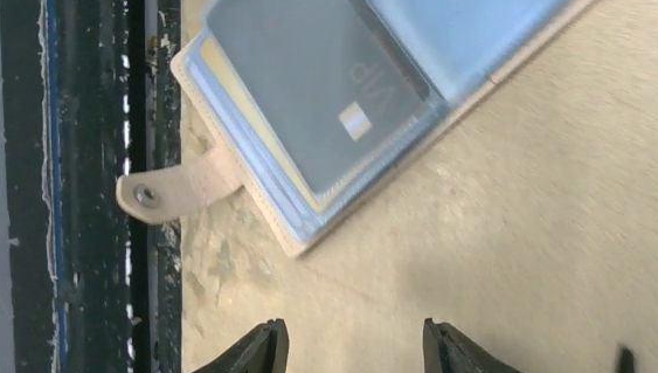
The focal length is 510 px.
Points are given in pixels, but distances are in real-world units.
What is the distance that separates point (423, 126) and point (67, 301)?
238mm

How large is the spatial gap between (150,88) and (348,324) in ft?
0.508

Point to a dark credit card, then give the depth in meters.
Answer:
(319,59), 0.178 meters

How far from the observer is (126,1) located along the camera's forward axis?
0.256 metres

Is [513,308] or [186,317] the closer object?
[513,308]

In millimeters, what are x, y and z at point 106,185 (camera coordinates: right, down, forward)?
(-114, 0, 270)

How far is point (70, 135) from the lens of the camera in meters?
0.283

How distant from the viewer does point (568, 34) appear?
0.146 m

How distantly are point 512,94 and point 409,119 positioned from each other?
3.2cm

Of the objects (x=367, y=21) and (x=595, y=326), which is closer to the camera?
(x=595, y=326)

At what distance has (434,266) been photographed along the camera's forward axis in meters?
0.172

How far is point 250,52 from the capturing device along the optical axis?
194mm

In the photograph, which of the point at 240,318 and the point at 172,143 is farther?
the point at 172,143

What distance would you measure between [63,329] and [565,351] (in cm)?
27.3

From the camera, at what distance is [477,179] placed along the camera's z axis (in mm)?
162

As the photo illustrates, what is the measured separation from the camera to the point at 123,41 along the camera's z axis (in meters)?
0.258

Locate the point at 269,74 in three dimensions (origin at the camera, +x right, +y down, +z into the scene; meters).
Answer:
(-0.021, -0.040, 0.190)

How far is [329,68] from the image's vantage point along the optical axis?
6.94 inches
